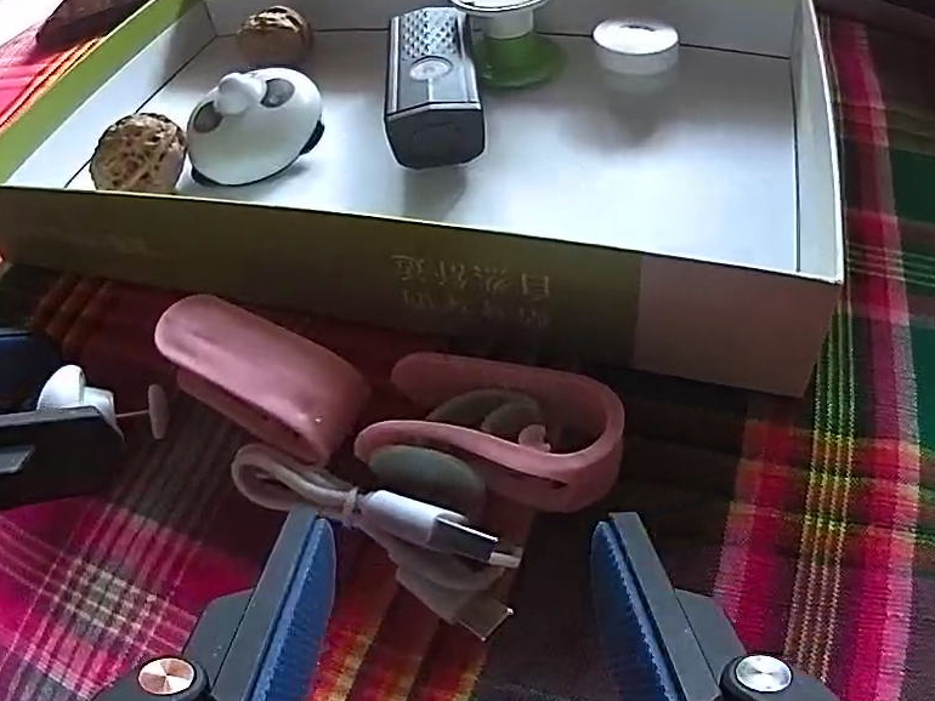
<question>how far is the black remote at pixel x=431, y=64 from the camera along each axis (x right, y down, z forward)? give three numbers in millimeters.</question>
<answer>[-7, -81, 205]</answer>
